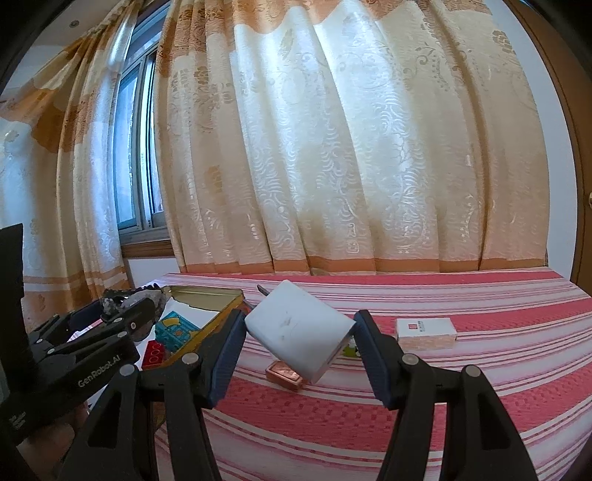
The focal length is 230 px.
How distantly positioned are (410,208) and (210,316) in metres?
0.440

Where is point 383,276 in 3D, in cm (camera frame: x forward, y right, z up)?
(47.8, 18.6, -4.6)

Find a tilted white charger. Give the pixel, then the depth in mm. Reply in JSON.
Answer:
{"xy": [296, 329], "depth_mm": 105}

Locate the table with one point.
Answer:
[518,376]

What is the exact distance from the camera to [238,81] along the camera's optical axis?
421 millimetres

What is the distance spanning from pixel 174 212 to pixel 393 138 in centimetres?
62.0

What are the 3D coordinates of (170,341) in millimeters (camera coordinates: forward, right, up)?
(227, -153, -102)

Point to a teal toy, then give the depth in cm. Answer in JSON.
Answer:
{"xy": [174, 328], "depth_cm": 24.0}

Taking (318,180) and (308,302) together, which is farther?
(318,180)

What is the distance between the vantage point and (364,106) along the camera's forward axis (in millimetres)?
393

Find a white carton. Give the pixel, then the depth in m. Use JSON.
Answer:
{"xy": [426, 333], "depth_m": 0.227}

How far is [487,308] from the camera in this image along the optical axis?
0.271 m

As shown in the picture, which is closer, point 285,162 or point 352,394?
point 352,394

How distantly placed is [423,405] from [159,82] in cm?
89.0

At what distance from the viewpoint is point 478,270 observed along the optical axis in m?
0.412

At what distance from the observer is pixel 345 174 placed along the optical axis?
0.432 meters

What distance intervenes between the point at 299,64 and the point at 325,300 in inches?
20.50

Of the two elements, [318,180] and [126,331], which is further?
[318,180]

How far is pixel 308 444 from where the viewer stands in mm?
140

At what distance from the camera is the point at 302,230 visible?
1.745 ft

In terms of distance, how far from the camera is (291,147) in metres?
0.499

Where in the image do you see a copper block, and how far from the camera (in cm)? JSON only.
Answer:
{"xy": [283, 374], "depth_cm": 21.1}
